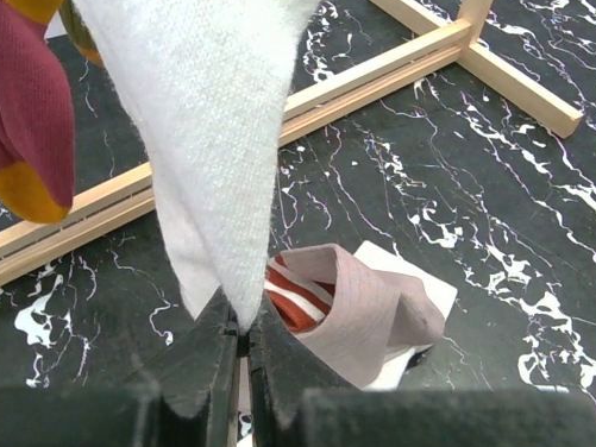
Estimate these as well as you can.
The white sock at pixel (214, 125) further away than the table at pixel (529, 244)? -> Nope.
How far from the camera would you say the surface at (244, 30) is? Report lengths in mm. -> 102 mm.
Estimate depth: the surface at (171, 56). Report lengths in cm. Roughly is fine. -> 10 cm.
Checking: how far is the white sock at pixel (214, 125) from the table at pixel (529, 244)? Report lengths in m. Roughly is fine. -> 0.37 m.
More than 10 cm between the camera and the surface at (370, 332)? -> Yep.
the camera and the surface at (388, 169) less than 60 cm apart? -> Yep.
